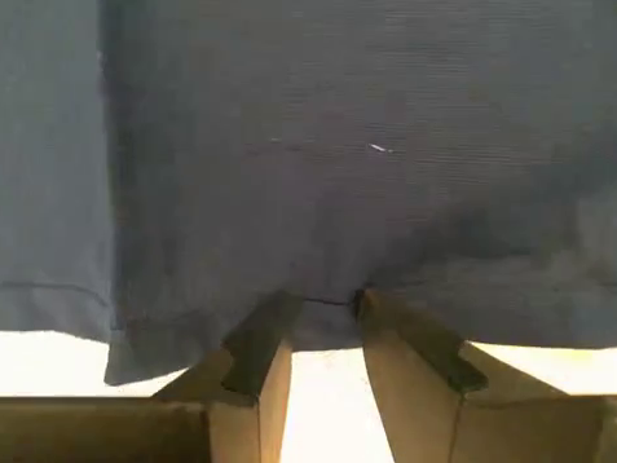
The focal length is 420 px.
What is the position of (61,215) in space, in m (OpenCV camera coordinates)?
(-0.068, -0.004, 0.111)

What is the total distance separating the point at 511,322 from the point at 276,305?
63 mm

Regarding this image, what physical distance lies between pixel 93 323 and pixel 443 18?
0.122 m

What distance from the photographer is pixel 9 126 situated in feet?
0.351

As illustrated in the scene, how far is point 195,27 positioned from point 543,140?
0.086 m

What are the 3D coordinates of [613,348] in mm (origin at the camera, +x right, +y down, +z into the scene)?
(79, 31, 112)

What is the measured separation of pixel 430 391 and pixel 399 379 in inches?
0.50

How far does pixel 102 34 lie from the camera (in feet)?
0.322

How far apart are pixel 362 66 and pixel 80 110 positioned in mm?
71

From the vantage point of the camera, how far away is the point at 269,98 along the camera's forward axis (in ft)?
0.333

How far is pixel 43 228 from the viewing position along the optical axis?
0.112 metres

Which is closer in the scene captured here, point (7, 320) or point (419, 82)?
point (419, 82)

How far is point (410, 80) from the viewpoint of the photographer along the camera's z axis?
99 millimetres

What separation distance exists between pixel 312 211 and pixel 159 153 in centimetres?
4.2

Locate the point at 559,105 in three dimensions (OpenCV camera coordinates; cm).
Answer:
(5.7, -2.9, 9.9)

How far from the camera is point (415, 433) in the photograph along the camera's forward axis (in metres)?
0.073

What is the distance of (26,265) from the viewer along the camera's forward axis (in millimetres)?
115

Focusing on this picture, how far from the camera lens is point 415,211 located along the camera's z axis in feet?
0.344

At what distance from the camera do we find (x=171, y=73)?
10.1 centimetres
